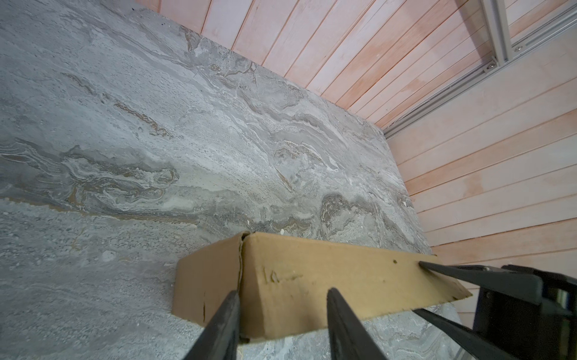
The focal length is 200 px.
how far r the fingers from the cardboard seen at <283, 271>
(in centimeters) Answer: The fingertips are 1.3 centimeters from the cardboard seen at <283, 271>.
